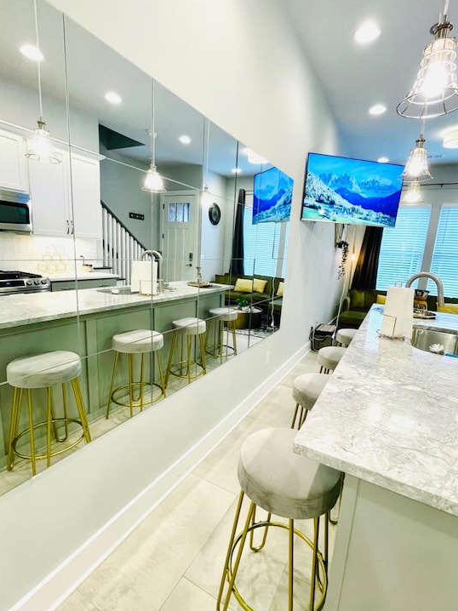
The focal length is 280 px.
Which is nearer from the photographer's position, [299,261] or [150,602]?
[150,602]

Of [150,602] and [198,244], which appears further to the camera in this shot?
[198,244]

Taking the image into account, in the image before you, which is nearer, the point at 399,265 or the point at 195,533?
the point at 195,533

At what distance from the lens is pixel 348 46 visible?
2.47m

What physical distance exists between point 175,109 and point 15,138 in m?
0.77

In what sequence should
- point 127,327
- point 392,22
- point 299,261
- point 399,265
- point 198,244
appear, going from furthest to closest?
point 399,265
point 299,261
point 392,22
point 198,244
point 127,327

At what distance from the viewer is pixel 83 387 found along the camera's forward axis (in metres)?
1.22

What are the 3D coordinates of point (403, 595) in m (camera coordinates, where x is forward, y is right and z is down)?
(0.65, 0.42, 0.69)

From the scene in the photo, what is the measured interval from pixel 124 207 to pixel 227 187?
35.6 inches

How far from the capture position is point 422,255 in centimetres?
547

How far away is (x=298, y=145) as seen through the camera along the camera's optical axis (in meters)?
2.84

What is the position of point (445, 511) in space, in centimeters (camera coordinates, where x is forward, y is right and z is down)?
(55, 44, 42)

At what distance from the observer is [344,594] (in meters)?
0.73

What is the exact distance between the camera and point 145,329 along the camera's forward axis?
149 centimetres

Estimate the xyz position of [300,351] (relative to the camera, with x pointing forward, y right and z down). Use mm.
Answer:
(4007, 1037, 666)

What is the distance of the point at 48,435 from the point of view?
3.69 feet

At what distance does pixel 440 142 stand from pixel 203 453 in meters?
5.26

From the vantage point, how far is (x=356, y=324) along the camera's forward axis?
535 cm

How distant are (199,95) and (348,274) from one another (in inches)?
221

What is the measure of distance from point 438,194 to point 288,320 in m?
4.35

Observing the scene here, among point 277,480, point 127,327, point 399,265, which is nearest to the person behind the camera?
point 277,480

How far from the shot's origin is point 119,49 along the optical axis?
1105mm

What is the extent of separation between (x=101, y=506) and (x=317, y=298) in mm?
3888
